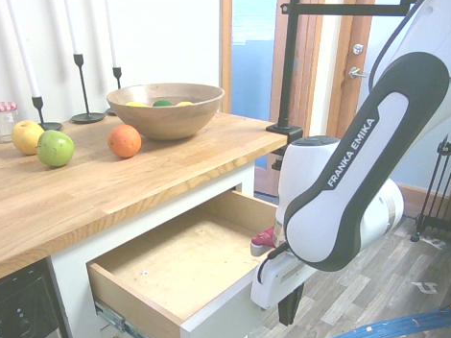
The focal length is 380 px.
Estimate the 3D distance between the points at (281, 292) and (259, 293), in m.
0.042
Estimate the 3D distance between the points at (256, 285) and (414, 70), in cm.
35.1
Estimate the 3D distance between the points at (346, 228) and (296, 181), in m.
0.134
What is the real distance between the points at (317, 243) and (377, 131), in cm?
13.7
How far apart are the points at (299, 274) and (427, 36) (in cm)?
37.8
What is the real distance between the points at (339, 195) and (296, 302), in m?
0.311
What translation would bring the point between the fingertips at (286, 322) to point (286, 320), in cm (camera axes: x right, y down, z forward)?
-0.4, -0.8, -1.8
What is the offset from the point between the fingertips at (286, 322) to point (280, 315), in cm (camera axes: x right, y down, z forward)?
-1.3, -1.6, -1.2
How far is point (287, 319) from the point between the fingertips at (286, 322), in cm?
2.4
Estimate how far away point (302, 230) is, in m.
0.446
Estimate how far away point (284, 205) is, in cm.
56.2
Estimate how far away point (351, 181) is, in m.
0.402
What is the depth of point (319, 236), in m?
0.431
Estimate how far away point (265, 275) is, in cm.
56.1
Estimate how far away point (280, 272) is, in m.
0.565
